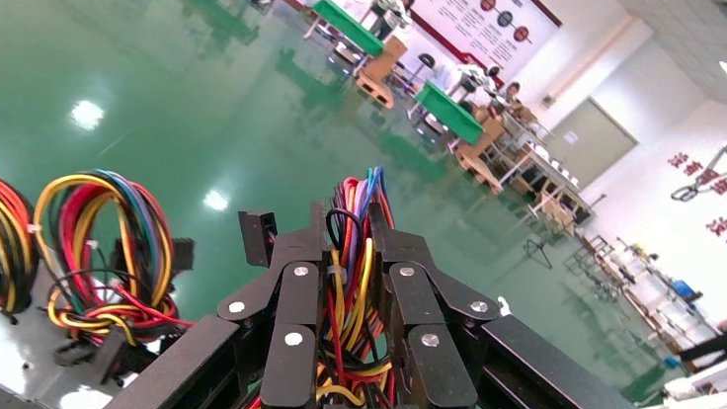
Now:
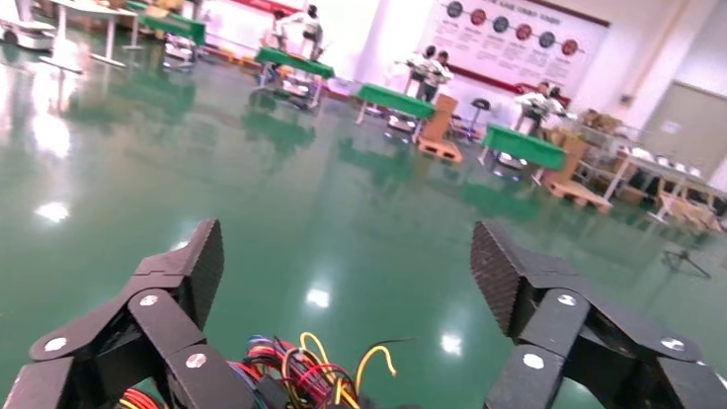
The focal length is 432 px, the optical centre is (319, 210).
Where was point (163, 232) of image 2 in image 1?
[62, 82]
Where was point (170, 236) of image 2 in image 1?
[73, 90]
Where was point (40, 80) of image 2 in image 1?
out of view
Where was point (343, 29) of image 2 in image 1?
out of view
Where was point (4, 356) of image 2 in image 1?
out of view
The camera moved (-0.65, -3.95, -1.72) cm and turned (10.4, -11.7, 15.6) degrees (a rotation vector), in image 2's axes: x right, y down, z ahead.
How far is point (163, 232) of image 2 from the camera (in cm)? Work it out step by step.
In image 1: (62, 82)
Lens distortion: small
Without the rotation = (62, 82) rotated by (-10.4, 11.7, -15.6) degrees = (162, 224)
Disparity in y = 224 − 232 = -8 px, too small to triangulate
Estimated depth ≈ 205.1 cm
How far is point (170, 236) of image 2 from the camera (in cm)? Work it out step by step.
In image 1: (73, 90)
Lens distortion: small
Without the rotation = (73, 90) rotated by (-10.4, 11.7, -15.6) degrees = (172, 229)
Disparity in y = 229 − 236 = -7 px, too small to triangulate
Estimated depth ≈ 203.9 cm
